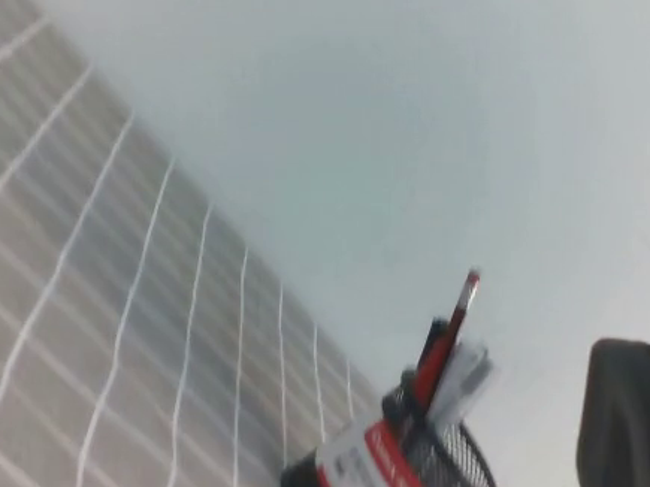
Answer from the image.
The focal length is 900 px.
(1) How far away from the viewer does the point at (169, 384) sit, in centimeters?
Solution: 50.0 cm
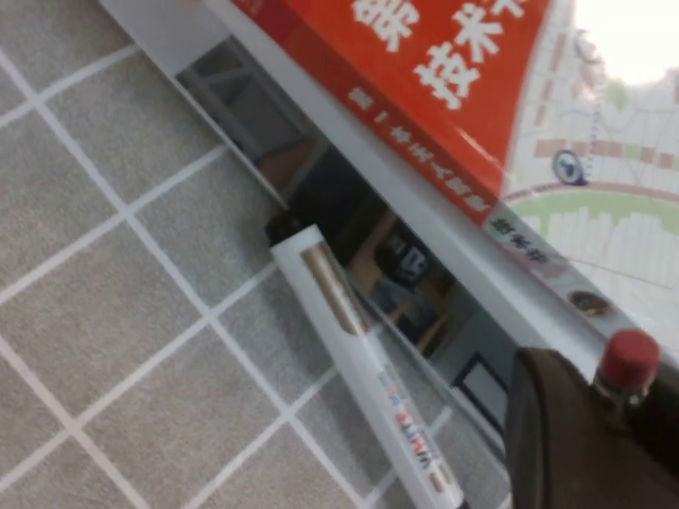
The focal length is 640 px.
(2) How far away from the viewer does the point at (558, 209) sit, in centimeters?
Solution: 18.4 cm
